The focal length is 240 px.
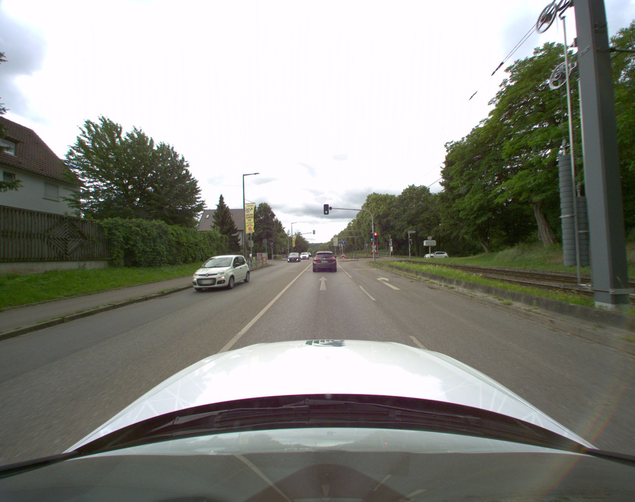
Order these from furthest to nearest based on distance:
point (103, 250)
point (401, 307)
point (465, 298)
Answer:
point (103, 250)
point (465, 298)
point (401, 307)

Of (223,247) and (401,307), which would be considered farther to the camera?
(223,247)

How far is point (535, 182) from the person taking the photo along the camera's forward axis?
1697 cm

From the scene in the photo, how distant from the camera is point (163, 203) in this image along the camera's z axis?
62.1 feet

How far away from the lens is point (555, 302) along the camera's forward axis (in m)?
5.07

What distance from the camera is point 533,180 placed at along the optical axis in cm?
1905

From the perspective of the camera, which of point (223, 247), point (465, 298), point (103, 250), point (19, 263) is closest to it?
point (465, 298)

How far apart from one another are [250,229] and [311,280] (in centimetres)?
1881

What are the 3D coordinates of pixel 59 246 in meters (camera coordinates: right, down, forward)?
(-11.58, -0.13, 10.47)

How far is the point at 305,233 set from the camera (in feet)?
174

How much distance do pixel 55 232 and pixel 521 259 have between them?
27.9 metres

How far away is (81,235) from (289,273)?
11.1 metres

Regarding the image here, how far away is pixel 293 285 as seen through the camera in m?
10.5

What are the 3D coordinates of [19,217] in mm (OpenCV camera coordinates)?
(-11618, -1225, 9125)

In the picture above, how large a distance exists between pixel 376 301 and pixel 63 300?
10.6 meters

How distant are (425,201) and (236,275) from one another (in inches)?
1700

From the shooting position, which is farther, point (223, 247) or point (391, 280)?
point (223, 247)

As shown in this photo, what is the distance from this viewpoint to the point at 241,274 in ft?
38.9

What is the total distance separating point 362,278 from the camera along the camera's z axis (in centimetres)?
1275

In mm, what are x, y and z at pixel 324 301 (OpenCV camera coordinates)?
(83, 1519, 6992)

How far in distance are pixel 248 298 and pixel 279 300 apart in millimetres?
1195

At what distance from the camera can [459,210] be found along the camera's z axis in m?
27.9

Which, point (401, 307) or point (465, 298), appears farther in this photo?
point (465, 298)
